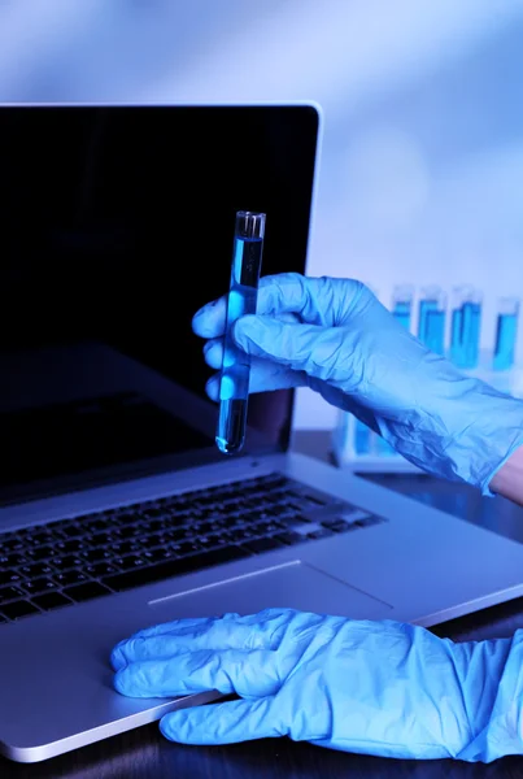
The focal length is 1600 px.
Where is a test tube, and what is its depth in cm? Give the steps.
Position in the image: (234, 312)
Edge pixels: (229, 452), (249, 213)
Apparent span = √((249 - 229)² + (452 - 213)²) = 240 px
Physical span ≈ 12.7 cm
Distance = focal length × physical span / apparent span = 1600 × 12.7 / 240 = 84.7 cm
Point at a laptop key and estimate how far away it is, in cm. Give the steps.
Position in the image: (174, 568)
Edge pixels: (103, 583), (247, 551)
Apparent span = √((247 - 103)² + (583 - 551)²) = 148 px
Physical span ≈ 8.6 cm
Distance = focal length × physical span / apparent span = 1600 × 8.6 / 148 = 93.0 cm
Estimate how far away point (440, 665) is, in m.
0.824
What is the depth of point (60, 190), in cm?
96.3
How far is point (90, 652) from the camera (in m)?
0.833
